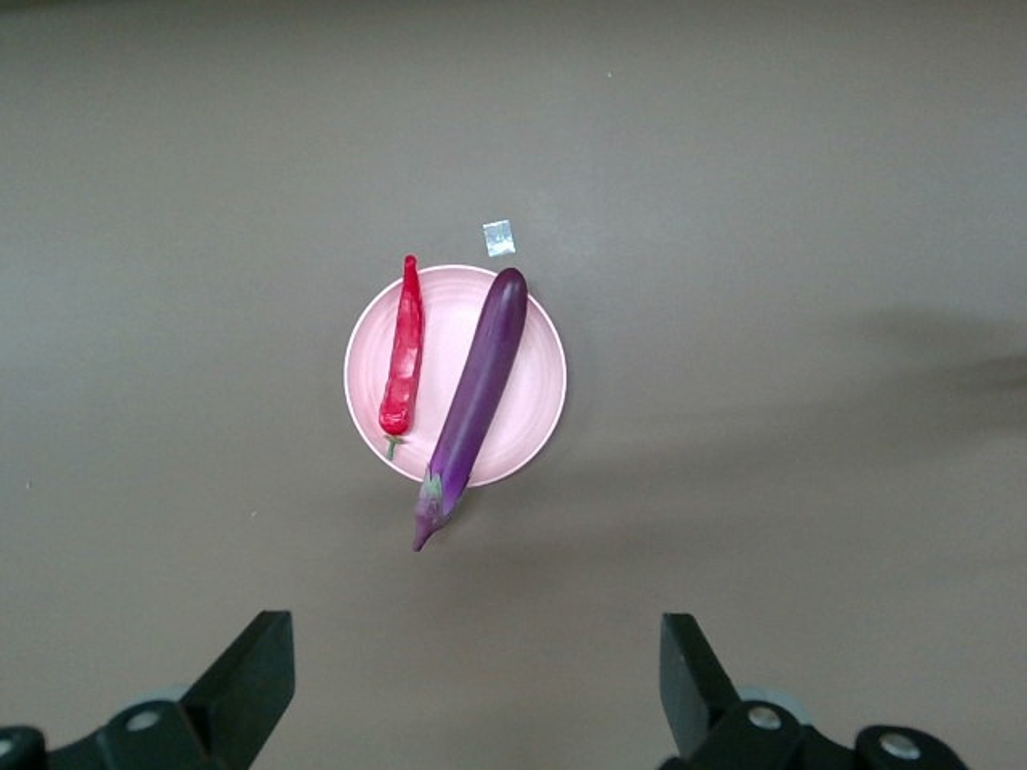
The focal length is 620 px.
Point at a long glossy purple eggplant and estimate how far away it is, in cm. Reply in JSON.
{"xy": [504, 312], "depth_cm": 52.7}
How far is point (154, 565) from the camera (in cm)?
60.2
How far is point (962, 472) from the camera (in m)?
0.57
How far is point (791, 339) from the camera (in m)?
0.56
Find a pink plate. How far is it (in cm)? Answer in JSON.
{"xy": [454, 289], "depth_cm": 55.9}
